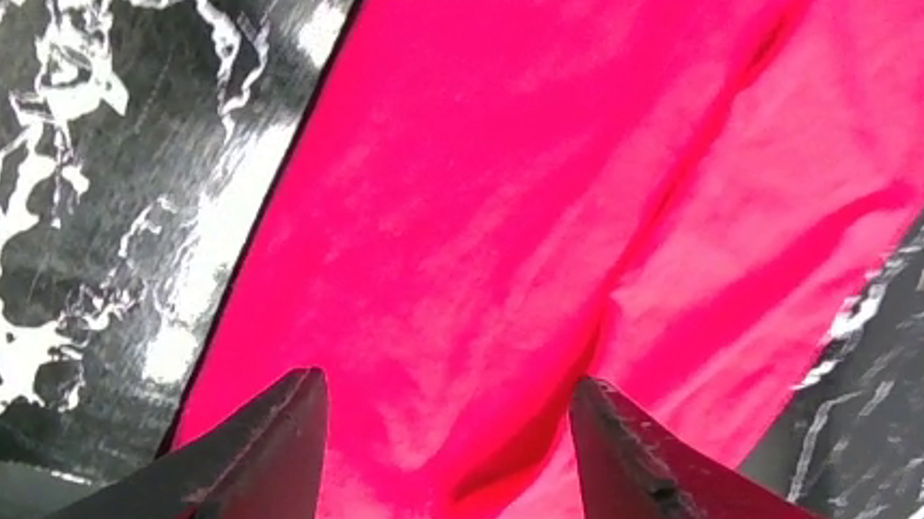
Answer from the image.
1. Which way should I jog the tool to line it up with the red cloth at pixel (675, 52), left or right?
Right.
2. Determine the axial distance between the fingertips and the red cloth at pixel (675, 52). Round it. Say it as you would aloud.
Fifteen centimetres.
